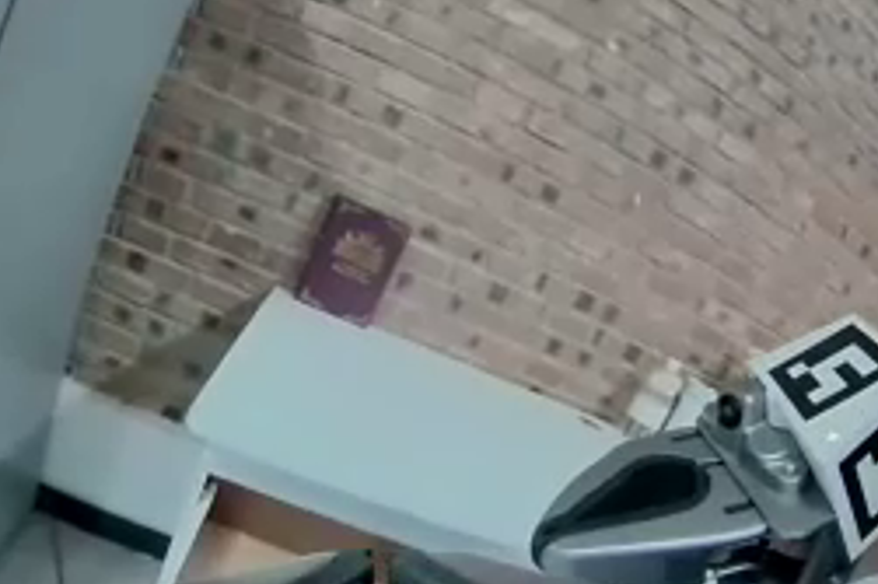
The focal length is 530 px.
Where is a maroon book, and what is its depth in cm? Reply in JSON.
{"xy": [362, 243], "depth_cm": 100.3}
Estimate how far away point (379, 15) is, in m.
0.947
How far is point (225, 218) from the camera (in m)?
1.025
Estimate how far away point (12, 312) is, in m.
0.697
